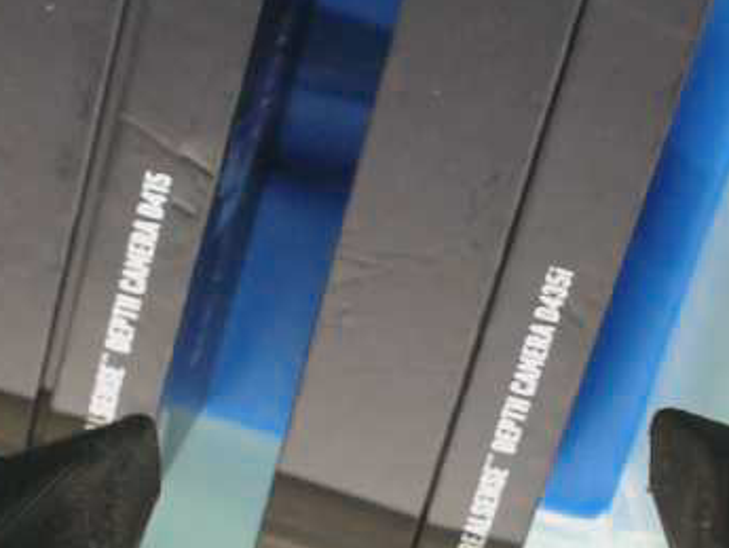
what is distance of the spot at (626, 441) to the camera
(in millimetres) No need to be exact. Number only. 354
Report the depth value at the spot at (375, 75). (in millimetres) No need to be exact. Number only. 340
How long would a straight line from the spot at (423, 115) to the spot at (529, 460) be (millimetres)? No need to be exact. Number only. 69
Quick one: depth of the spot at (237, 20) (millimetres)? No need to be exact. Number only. 250
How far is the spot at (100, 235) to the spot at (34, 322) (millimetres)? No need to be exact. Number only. 22
